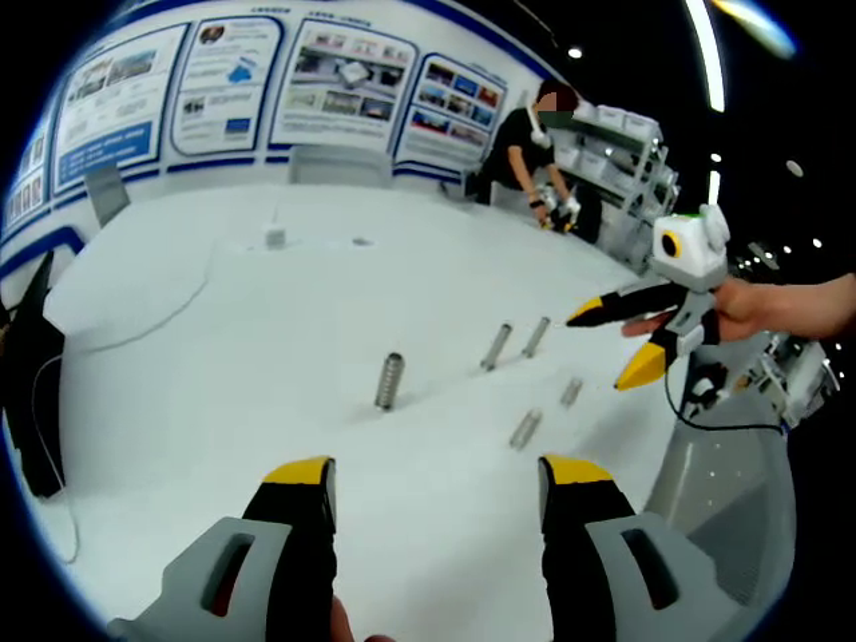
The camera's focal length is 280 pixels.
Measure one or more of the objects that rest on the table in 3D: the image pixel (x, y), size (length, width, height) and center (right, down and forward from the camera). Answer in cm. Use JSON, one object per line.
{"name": "metal spring", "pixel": [392, 371], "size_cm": [1.5, 0.8, 5.6], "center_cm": [-3.1, 5.1, 21.7]}

